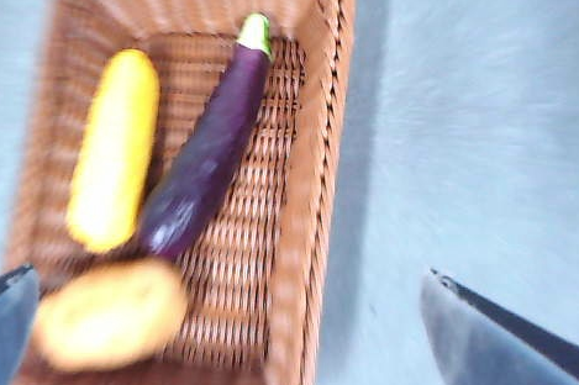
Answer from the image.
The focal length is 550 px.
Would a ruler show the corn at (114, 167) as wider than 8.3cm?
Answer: Nope.
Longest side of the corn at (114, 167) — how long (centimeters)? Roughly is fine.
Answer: 13
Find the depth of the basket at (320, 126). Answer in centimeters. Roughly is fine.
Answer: 31
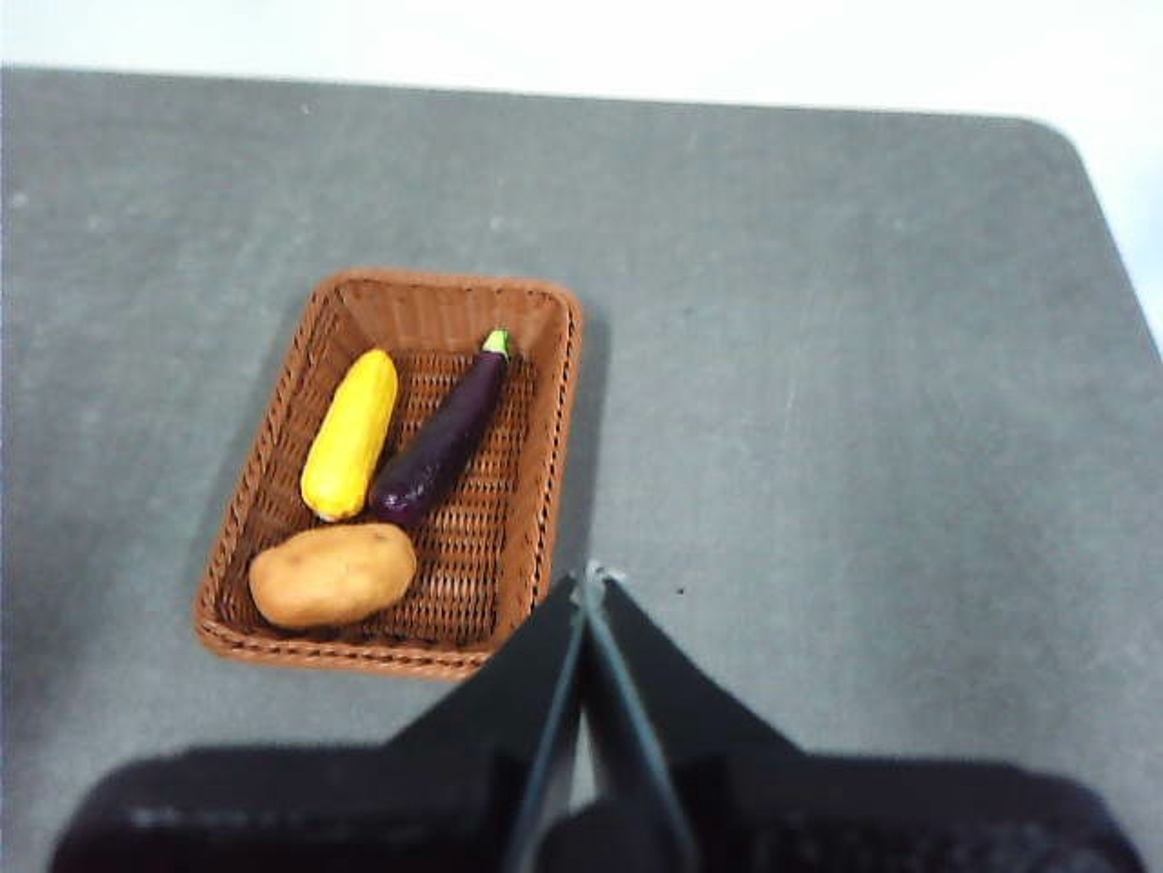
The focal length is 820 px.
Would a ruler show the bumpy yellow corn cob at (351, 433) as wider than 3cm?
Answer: Yep.
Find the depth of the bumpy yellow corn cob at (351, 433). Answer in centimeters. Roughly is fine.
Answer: 52
